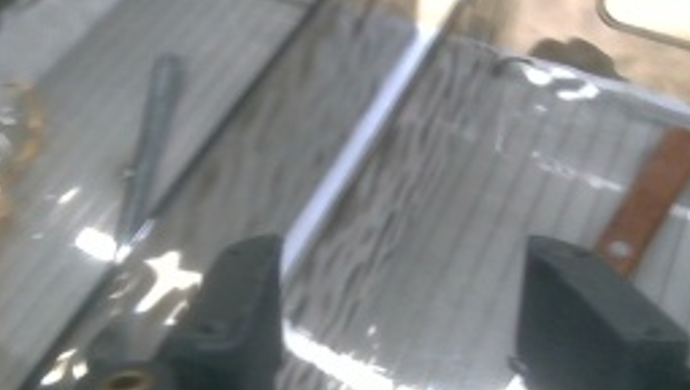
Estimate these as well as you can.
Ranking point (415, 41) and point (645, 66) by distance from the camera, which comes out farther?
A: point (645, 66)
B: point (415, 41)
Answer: B
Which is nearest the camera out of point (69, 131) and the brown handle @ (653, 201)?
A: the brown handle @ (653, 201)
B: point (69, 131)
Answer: A
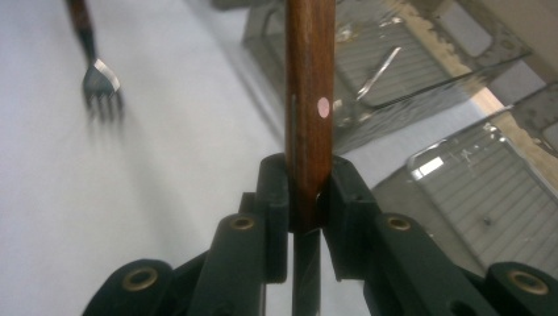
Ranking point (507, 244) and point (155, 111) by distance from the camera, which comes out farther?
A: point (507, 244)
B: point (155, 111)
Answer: A
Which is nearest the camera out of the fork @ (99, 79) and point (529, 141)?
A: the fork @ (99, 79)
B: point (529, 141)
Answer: A
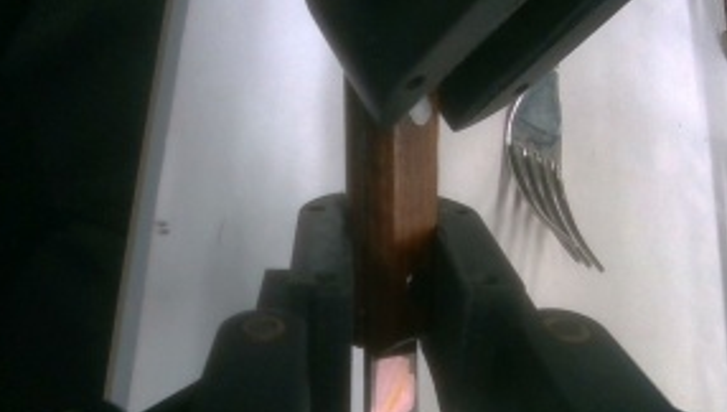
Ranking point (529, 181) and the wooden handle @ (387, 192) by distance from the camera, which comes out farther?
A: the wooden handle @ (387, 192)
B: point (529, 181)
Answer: B
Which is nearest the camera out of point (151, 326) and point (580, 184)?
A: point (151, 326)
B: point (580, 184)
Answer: A
